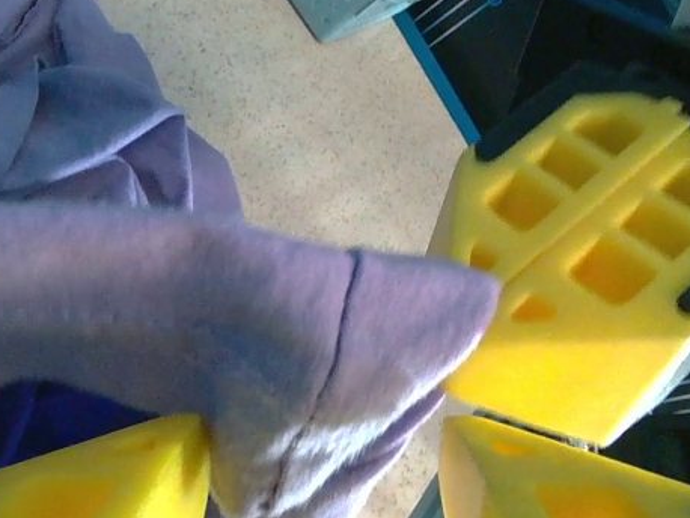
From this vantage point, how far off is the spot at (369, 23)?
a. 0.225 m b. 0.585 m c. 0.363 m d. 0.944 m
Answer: b
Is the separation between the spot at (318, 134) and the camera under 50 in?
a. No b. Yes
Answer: b
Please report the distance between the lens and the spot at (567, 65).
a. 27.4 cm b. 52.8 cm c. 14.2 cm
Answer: c
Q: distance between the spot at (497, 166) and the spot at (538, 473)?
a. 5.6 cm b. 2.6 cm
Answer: a
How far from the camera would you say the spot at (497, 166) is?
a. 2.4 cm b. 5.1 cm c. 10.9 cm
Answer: c
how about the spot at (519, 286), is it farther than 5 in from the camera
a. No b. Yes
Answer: a
